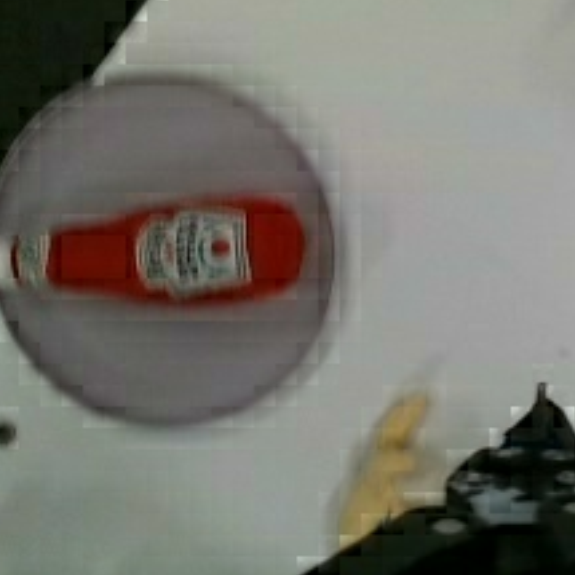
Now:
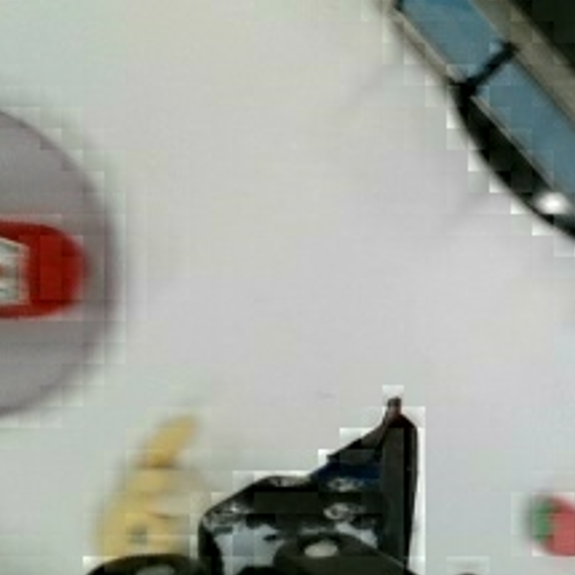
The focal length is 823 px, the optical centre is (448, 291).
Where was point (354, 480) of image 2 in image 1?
on the gripper
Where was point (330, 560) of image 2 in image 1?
on the gripper
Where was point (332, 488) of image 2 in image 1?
on the gripper
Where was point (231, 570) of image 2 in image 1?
on the gripper
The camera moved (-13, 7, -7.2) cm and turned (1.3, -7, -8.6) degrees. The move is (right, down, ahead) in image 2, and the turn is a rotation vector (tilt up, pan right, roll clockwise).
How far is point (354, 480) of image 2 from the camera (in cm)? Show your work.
Same point in image 1: it moves with the camera, so can't triangulate
Estimated depth ~ 12.3 cm
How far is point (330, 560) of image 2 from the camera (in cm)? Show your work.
Same point in image 1: it moves with the camera, so can't triangulate
Estimated depth ~ 9.8 cm
